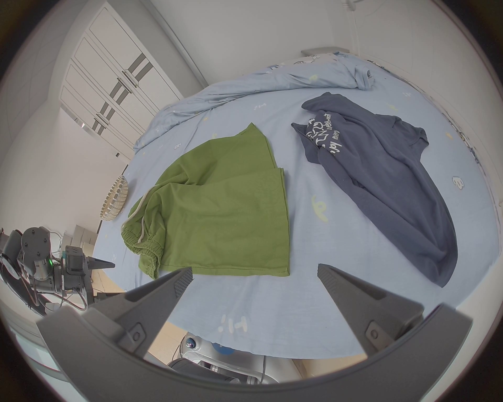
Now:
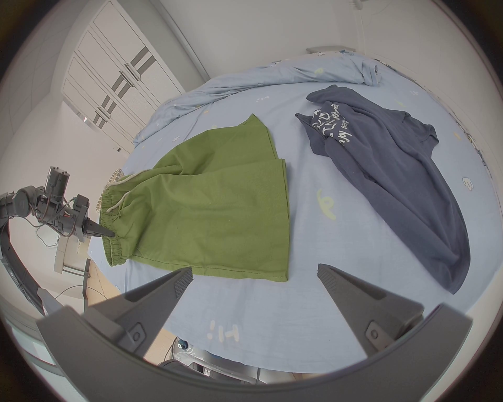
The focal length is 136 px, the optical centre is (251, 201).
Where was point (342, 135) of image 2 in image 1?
[332, 146]
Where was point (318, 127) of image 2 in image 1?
[312, 138]
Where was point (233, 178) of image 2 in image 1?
[237, 187]
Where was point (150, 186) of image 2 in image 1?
[161, 195]
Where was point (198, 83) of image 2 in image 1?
[196, 88]
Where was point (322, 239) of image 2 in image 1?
[317, 238]
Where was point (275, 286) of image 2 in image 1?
[277, 280]
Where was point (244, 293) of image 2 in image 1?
[251, 288]
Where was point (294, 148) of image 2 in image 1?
[291, 157]
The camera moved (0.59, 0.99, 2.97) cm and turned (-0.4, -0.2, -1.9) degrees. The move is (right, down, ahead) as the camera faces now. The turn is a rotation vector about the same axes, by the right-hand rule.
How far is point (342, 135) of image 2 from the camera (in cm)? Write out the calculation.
Same point in image 1: (332, 146)
Lens distortion: too large to triangulate
Depth by eye ≈ 17.1 cm
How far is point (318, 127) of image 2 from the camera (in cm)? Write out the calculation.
Same point in image 1: (312, 138)
Lens distortion: too large to triangulate
Depth by eye ≈ 21.5 cm
